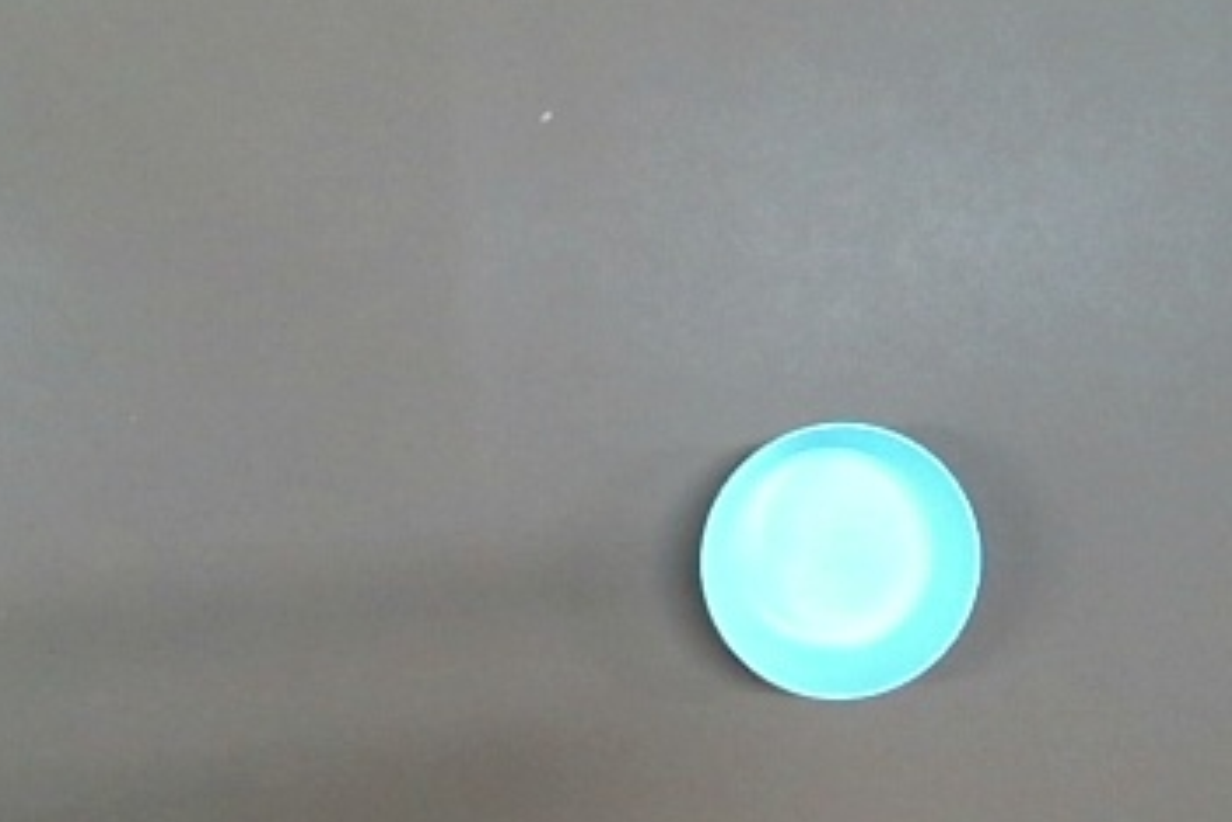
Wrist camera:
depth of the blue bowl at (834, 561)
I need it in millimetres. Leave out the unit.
611

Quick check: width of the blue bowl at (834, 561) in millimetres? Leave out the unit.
123

